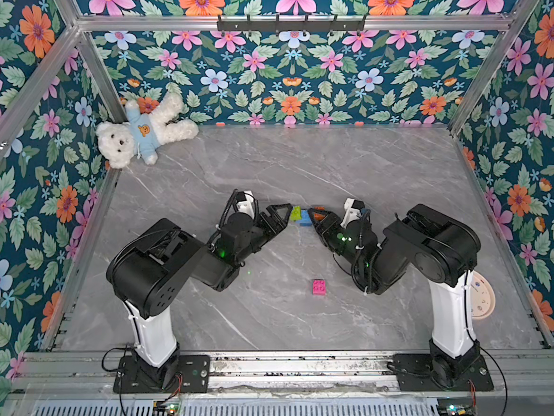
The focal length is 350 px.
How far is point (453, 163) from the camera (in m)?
1.133
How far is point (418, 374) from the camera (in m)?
0.746
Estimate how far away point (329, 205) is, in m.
1.035
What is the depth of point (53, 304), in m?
0.888
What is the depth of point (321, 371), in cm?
76.2
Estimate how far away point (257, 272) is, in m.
0.902
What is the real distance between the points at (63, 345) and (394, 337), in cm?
76.6
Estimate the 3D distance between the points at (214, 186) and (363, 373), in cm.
62.7
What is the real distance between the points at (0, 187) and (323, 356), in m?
0.787
